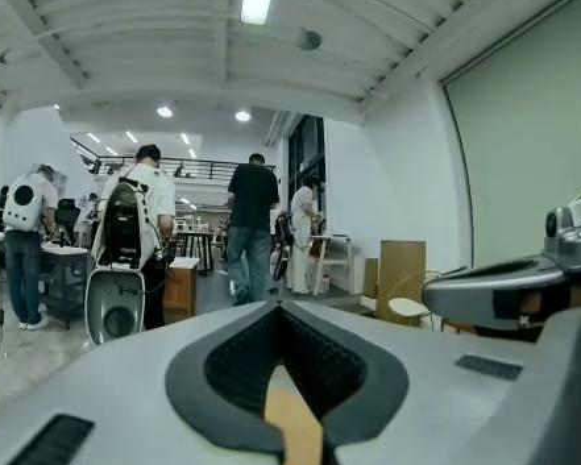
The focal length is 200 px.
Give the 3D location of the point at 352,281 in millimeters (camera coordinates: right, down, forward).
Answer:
(791, 634, 2516)

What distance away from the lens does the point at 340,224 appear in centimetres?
321.3

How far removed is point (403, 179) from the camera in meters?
1.94

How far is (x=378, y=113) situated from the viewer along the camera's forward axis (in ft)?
7.17

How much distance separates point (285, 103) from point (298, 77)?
358 millimetres

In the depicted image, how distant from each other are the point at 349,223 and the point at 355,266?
72.6cm

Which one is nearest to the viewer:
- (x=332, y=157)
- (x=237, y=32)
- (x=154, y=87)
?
(x=237, y=32)

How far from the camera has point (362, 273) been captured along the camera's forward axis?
252.1 centimetres

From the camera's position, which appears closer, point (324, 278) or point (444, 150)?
point (444, 150)

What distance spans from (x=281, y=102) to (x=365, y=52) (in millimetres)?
1103

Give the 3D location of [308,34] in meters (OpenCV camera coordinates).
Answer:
(0.158, -1.421, 1.031)

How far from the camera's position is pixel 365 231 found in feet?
8.55

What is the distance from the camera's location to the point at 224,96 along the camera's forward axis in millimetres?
1911

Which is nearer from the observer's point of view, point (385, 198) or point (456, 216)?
point (456, 216)

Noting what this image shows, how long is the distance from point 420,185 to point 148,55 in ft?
10.36

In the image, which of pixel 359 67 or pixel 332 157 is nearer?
pixel 359 67

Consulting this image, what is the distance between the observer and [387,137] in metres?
2.10

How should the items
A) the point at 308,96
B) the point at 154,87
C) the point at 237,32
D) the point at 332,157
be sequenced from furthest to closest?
1. the point at 332,157
2. the point at 308,96
3. the point at 154,87
4. the point at 237,32

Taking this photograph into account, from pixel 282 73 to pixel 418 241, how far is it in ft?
7.69

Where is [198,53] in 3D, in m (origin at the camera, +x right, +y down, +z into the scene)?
(-0.946, -1.830, 1.436)

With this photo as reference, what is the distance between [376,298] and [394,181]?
138.0cm

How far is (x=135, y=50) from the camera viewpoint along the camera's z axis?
118.9 centimetres

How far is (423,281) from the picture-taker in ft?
5.60
